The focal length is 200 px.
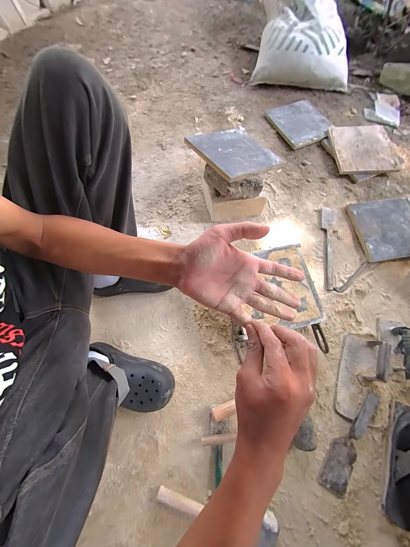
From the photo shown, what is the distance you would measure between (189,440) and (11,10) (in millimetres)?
2207

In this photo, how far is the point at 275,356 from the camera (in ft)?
0.66

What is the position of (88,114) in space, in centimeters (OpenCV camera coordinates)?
(-16.3, -22.2, 27.9)

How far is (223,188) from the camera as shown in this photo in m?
0.62

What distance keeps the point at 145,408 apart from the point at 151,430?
0.10 m

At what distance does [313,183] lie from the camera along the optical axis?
825 mm

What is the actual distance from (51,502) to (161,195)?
0.80 m

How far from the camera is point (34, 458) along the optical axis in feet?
0.67

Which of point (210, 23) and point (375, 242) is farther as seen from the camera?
point (210, 23)

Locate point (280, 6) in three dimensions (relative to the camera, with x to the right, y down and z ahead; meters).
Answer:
(0.374, -1.326, 0.989)

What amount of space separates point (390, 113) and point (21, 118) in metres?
1.49

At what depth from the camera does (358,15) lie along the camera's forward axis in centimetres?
129.2

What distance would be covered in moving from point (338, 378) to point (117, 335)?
0.67 m

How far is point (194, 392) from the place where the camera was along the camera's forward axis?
565 millimetres

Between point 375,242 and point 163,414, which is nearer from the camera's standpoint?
point 163,414

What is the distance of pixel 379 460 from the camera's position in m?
0.53

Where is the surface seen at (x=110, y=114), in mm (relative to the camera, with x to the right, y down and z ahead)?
(-142, -238, 300)

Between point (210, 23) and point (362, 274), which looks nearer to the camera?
point (362, 274)

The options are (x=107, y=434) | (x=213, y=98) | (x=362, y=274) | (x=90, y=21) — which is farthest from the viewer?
(x=90, y=21)

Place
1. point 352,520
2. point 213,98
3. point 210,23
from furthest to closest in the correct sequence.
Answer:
1. point 210,23
2. point 213,98
3. point 352,520

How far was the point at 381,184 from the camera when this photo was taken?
2.714 feet

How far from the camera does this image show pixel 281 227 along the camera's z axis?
29.24 inches

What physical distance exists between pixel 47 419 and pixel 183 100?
4.154ft
